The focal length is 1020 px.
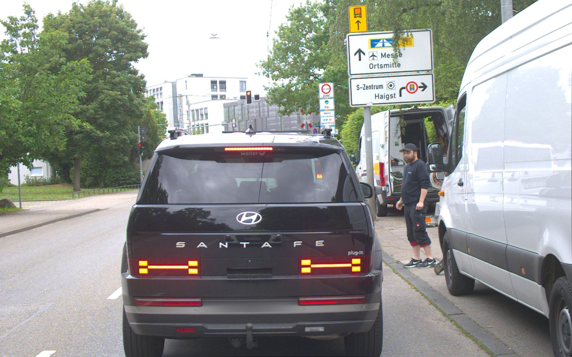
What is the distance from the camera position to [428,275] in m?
13.1

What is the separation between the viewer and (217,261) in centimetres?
668

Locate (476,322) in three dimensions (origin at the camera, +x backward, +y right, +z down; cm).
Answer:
(-931, 175, 134)

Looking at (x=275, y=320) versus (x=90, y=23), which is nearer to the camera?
(x=275, y=320)

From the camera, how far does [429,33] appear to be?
23.8m

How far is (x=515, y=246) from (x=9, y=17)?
3085cm

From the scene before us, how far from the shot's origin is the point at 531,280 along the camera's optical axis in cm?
741

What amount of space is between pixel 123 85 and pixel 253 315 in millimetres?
53975

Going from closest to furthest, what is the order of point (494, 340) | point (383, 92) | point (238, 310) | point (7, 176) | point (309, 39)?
point (238, 310), point (494, 340), point (383, 92), point (7, 176), point (309, 39)

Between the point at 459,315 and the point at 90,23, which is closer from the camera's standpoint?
the point at 459,315

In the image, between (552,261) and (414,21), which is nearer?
(552,261)

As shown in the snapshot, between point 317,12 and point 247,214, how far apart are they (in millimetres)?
58233

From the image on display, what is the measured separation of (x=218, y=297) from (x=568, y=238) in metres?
2.25

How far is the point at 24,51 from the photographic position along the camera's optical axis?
120ft

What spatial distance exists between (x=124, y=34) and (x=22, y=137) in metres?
24.7

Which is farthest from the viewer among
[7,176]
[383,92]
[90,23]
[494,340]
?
[90,23]

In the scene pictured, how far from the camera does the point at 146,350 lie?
7331mm

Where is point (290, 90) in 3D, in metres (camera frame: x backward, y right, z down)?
(-65.03, 0.41, -5.37)

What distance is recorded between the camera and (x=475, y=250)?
9651 millimetres

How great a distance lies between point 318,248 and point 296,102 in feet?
197

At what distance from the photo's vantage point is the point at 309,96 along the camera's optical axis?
6274 cm

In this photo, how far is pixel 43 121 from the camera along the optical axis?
36690mm

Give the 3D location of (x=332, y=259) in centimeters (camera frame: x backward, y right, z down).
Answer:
(-665, 32, 55)
